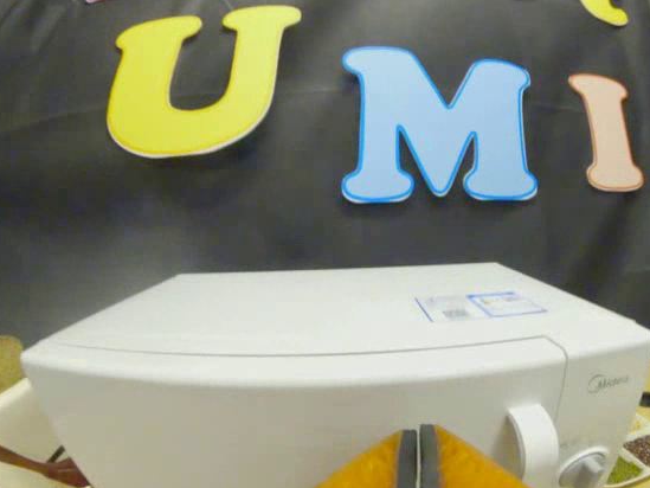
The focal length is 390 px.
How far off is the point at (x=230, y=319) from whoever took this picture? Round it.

around 27 centimeters

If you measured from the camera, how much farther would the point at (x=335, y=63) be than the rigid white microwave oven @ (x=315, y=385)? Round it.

around 43 centimeters

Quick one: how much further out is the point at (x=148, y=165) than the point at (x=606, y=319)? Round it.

around 35 centimeters

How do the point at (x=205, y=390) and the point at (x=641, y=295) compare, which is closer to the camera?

the point at (x=205, y=390)

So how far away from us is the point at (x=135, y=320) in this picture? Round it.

around 27 centimeters

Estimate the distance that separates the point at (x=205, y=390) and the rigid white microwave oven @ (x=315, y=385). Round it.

around 6 centimeters

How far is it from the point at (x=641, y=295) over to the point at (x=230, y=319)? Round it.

around 81 centimeters

